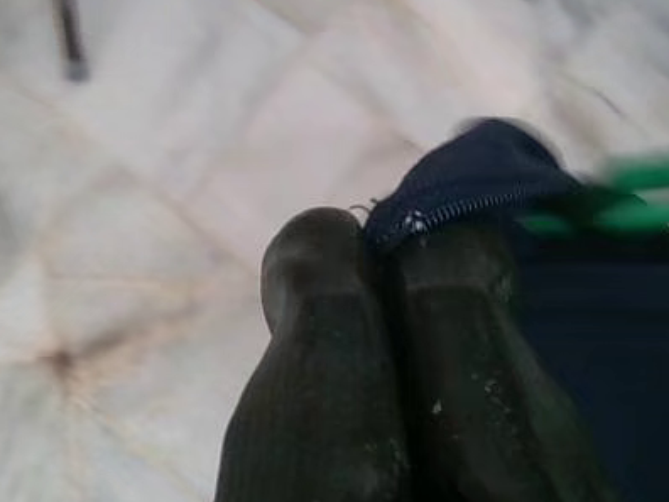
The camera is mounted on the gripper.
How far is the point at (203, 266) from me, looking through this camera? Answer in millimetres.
789 millimetres.
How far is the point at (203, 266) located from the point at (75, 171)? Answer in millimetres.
201 millimetres.
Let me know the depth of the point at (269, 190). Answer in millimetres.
816 millimetres.
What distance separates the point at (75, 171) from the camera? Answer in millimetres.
816 millimetres.
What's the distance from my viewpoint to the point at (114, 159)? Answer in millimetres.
820 millimetres.
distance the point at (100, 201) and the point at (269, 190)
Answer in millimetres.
202 millimetres.
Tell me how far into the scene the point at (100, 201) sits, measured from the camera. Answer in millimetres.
807 millimetres.
